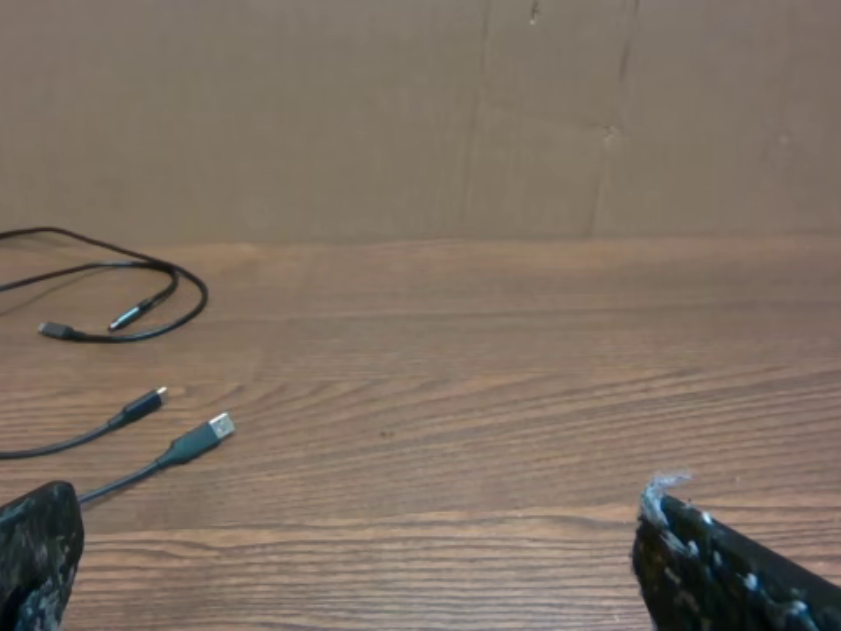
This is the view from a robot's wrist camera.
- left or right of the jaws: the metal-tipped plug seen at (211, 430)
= left
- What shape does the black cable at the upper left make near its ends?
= It curves around into a rounded loop.
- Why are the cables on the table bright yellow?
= They aren't yellow; they're black.
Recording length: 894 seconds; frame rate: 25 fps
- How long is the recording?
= The recording is 894 seconds long.
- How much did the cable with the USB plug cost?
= Can't tell from the photo.
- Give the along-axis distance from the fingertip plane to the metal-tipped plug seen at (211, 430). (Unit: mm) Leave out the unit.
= 206
